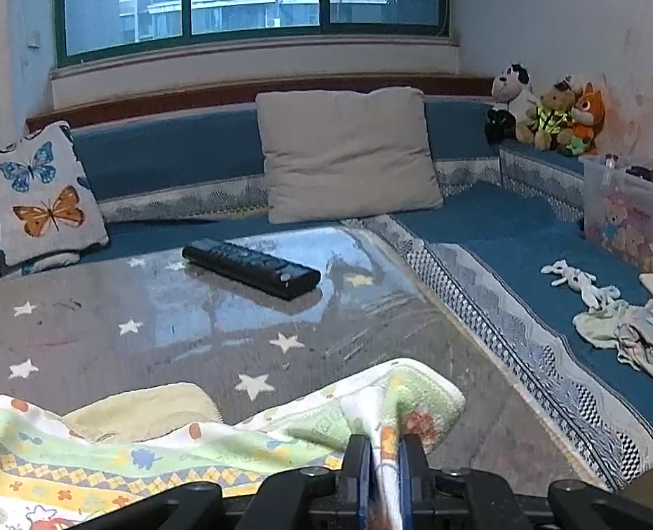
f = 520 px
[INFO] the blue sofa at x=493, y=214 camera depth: 163 cm
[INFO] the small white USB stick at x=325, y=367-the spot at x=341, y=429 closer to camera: not found
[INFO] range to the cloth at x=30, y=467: 19 cm
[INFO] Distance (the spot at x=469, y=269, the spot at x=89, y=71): 207 cm
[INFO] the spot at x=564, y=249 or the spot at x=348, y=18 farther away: the spot at x=348, y=18
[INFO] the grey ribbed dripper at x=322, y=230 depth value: not visible
